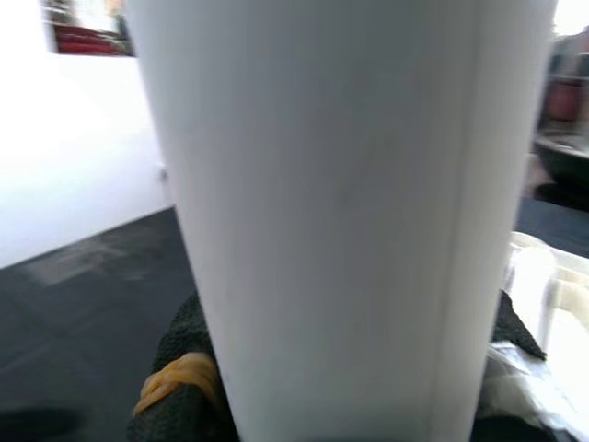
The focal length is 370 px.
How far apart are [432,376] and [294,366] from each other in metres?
0.024

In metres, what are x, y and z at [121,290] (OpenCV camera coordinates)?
(-0.191, 0.079, 0.395)

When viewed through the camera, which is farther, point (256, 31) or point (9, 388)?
point (9, 388)

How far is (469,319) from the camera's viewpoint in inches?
2.41

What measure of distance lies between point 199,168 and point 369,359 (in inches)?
1.60

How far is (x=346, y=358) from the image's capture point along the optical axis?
0.198 ft

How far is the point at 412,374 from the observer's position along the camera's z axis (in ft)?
0.205

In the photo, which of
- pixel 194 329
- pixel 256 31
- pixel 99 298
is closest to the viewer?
pixel 256 31

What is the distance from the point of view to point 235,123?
0.164 feet

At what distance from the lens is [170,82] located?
2.02 inches

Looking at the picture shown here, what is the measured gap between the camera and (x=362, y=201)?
5.1cm

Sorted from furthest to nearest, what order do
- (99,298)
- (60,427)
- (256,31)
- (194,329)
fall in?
(99,298) → (60,427) → (194,329) → (256,31)

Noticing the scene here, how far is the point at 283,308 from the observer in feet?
0.188

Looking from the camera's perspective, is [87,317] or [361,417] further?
[87,317]

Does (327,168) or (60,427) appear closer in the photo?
(327,168)

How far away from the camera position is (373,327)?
2.26 inches

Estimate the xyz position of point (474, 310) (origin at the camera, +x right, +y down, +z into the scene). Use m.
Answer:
(0.029, 0.015, 0.061)

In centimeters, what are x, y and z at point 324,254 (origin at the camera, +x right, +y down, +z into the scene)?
(0.4, 0.5, 5.3)

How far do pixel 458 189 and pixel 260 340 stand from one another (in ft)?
0.128

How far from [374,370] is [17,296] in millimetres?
434

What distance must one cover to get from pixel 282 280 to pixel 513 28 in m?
0.046

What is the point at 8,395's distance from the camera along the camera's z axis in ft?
0.909
